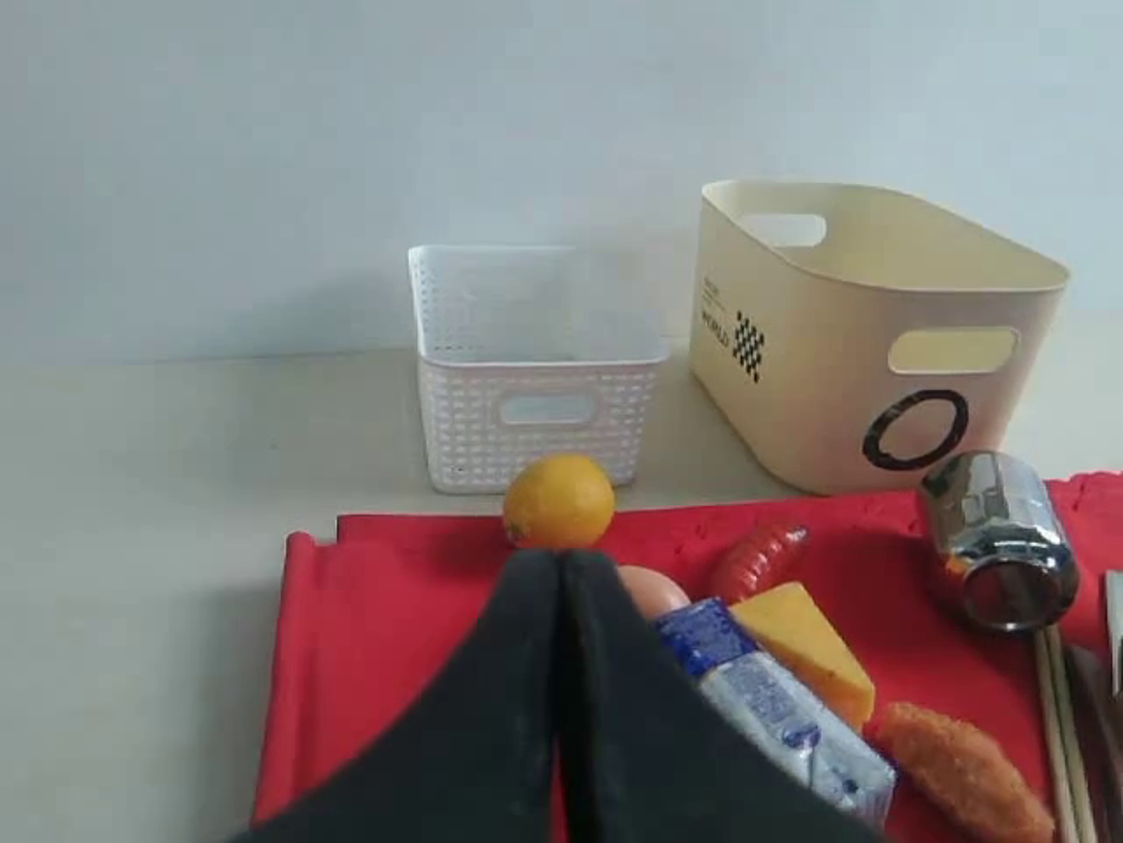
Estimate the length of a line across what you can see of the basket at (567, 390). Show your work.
Physical size ≈ 15.4 cm
Opposite edges: (418, 372), (665, 355)
Apparent size = √((665 - 418)² + (372 - 355)²) = 248 px
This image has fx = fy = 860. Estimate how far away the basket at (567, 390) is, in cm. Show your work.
Depth = focal length × physical size / apparent size = 860 × 15.4 / 248 = 53.4 cm
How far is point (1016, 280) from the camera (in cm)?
54.7
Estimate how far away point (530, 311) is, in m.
0.685
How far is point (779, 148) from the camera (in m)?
0.709
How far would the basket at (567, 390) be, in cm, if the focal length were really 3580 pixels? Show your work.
Depth = focal length × physical size / apparent size = 3580 × 15.4 / 248 = 222.3 cm
